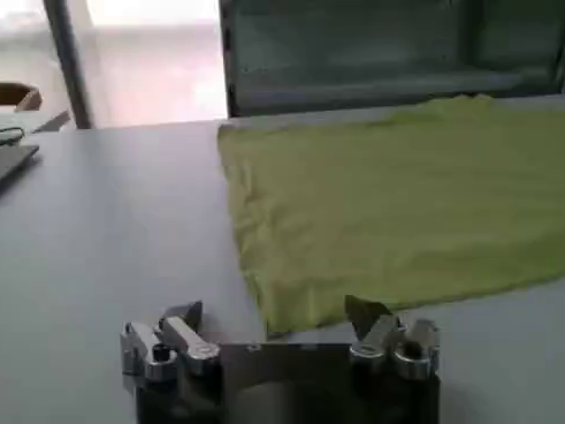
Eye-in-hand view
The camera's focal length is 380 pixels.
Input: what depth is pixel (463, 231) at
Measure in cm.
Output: 30.1 centimeters
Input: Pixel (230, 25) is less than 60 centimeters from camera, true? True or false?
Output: false
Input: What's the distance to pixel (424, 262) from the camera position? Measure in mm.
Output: 265 millimeters
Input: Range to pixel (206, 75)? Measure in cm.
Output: 165.9 centimeters
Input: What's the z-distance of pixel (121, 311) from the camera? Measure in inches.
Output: 8.9 inches
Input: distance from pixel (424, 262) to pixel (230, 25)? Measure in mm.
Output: 1380 millimeters
